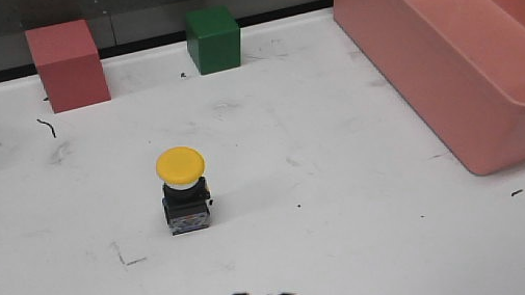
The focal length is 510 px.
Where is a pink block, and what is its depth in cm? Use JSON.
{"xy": [64, 53], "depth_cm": 49.1}
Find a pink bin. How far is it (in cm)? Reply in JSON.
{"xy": [496, 65], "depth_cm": 60.3}
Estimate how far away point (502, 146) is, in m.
0.463
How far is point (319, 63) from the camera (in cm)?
59.5
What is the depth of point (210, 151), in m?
0.508
